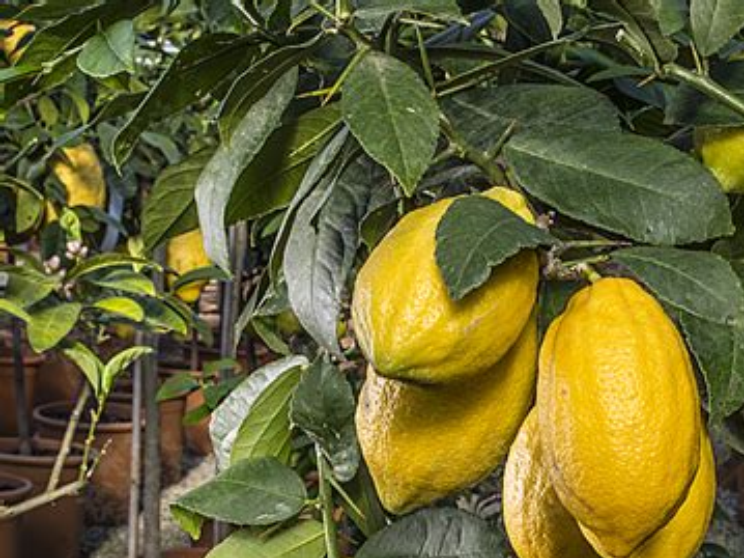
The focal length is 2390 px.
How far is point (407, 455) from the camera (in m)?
1.167
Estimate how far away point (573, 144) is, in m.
1.140
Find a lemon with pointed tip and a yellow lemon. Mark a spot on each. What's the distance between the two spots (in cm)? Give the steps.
Lemon with pointed tip: at (427, 308), depth ≈ 109.2 cm
Yellow lemon: at (618, 413), depth ≈ 110.7 cm
Difference across the image ≈ 10.0 cm
Depth difference = 110.7 − 109.2 = 1.5 cm
Straight-line distance = √(difference across the image² + depth difference²) = √(10.0² + 1.5²) = 10.1 cm
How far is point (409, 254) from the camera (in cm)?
110.3
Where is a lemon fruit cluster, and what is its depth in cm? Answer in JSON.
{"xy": [442, 364], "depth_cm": 110.1}
